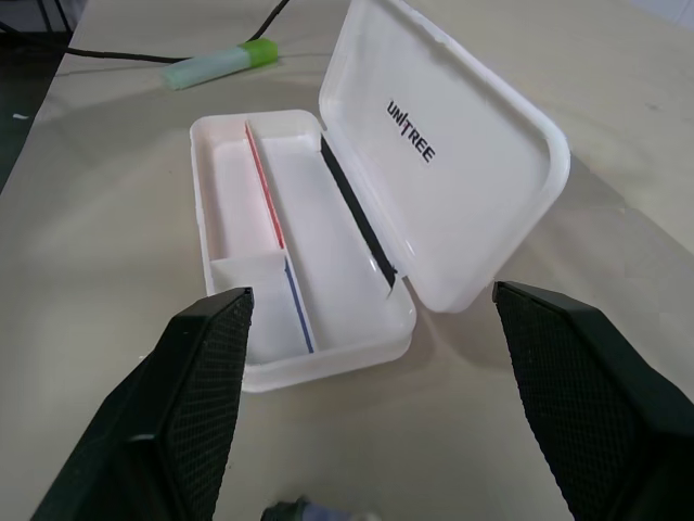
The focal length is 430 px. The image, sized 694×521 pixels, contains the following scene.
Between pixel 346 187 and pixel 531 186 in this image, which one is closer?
pixel 531 186

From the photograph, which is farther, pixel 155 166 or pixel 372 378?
pixel 155 166

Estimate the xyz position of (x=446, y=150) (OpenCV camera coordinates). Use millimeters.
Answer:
(44, -47, 178)

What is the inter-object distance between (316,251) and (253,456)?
0.329 feet

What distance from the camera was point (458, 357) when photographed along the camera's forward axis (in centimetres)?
18.1

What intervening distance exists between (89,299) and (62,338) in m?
0.021

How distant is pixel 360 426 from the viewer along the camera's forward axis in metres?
0.157

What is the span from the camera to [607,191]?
288 millimetres

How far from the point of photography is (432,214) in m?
0.183

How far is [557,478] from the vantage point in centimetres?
7.3

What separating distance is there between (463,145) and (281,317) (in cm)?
10.4

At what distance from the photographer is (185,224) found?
22.5 centimetres

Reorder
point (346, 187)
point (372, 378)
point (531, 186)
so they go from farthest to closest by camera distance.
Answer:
point (346, 187)
point (372, 378)
point (531, 186)

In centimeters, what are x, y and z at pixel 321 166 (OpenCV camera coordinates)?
(-1.2, -5.8, 26.2)

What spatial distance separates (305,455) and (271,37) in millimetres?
399

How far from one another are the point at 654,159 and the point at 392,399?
300mm

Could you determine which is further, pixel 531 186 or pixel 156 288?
pixel 156 288

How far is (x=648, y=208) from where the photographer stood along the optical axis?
0.277 m

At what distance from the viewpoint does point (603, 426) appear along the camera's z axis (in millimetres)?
63

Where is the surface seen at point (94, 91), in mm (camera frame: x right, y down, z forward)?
(-186, -128, 319)

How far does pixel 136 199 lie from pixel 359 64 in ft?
0.486

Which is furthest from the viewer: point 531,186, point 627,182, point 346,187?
point 627,182

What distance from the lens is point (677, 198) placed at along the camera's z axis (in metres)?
0.287
